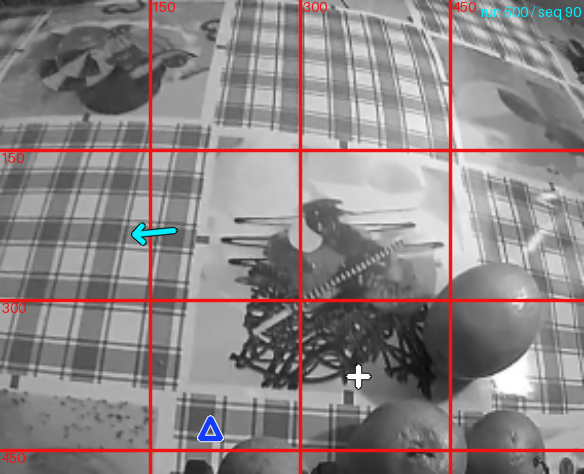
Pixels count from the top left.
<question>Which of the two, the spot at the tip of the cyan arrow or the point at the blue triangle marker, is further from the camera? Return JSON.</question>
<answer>{"answer": "spot at the tip of the cyan arrow"}</answer>
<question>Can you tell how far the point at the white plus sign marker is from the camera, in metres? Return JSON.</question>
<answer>{"answer_m": 0.173}</answer>
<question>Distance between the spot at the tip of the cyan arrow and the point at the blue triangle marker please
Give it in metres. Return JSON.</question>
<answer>{"answer_m": 0.085}</answer>
